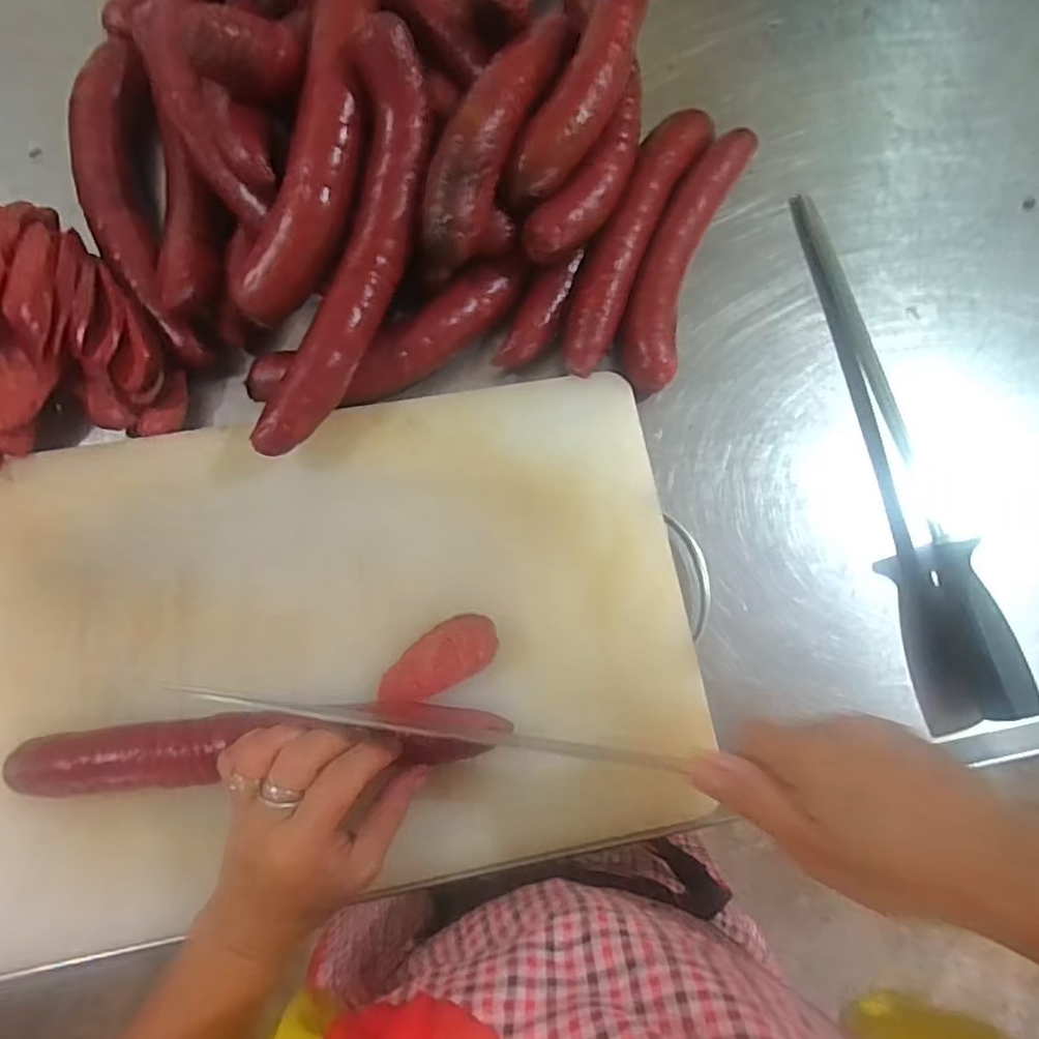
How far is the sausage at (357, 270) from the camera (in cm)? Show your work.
Endpoints: (396, 16), (287, 452)
Physical size ≈ 28.3 cm
Size in the image = √((396 − 287)² + (452 − 16)²) = 449 px
Focal length ≈ 600 px
Distance = focal length × physical size ÷ size in the image = 600 × 28.3 ÷ 449 = 37.8 cm
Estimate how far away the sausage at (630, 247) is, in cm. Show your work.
Endpoints: (694, 109), (566, 368)
Physical size ≈ 21.5 cm
Size in the image = √((694 − 566)² + (368 − 109)²) = 289 px
Distance = focal length × physical size ÷ size in the image = 600 × 21.5 ÷ 289 = 44.6 cm
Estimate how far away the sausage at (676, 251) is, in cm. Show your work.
Endpoints: (737, 128), (641, 397)
Physical size ≈ 22.2 cm
Size in the image = √((737 − 641)² + (397 − 128)²) = 286 px
Distance = focal length × physical size ÷ size in the image = 600 × 22.2 ÷ 286 = 46.6 cm
